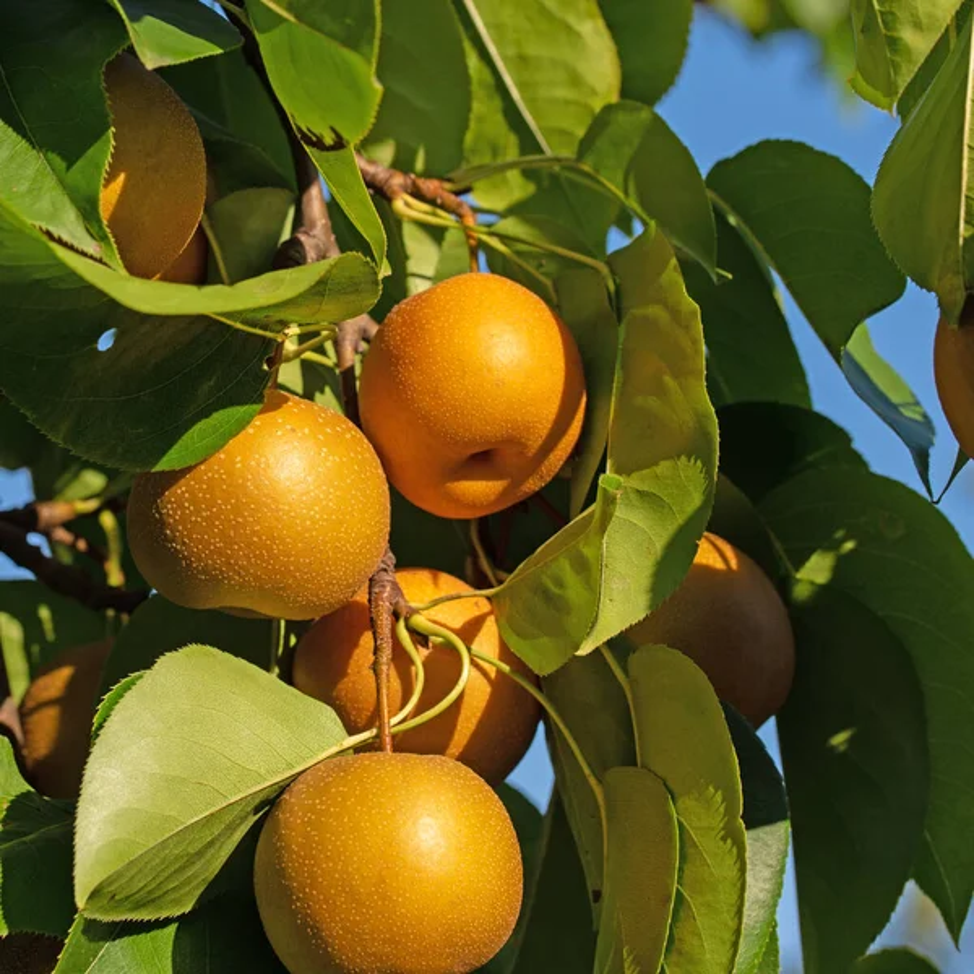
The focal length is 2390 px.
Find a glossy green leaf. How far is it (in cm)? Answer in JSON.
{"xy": [849, 773], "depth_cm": 75.5}
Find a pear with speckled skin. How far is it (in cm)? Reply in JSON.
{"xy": [265, 517], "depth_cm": 65.6}
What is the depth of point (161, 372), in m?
0.654
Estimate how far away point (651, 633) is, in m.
0.738
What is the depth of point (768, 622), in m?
0.741
